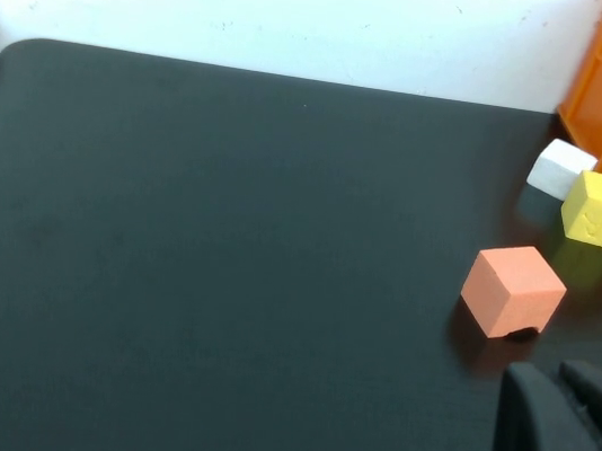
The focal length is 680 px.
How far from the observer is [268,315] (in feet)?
1.28

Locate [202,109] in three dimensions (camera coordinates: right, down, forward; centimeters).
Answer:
(-8.1, -9.5, 56.0)

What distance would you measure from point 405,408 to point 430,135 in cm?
30.2

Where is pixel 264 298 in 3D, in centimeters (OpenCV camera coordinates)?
(-2.2, 4.3, 39.9)

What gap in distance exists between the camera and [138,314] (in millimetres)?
372

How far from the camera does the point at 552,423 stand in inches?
3.53

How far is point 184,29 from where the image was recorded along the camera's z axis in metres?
0.60

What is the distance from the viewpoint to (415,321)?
0.41 metres

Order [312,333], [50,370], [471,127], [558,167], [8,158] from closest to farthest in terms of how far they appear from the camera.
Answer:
[50,370]
[312,333]
[8,158]
[558,167]
[471,127]

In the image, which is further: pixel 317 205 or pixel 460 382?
pixel 317 205

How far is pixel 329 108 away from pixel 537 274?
0.865 feet

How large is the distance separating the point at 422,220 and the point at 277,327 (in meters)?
0.16

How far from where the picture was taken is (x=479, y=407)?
366mm

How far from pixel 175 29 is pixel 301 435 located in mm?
402

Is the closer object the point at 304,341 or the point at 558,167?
the point at 304,341

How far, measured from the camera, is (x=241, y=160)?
51.1 cm

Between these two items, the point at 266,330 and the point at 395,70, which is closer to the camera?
the point at 266,330

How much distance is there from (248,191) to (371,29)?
0.22 m

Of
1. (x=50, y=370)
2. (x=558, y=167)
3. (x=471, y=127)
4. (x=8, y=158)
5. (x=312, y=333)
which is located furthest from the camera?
(x=471, y=127)

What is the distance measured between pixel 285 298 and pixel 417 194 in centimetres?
16.5

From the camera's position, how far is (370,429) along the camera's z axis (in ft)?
1.12

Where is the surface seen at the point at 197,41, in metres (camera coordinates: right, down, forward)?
(-0.092, -0.164, 0.610)

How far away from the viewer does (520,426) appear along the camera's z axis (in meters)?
0.10
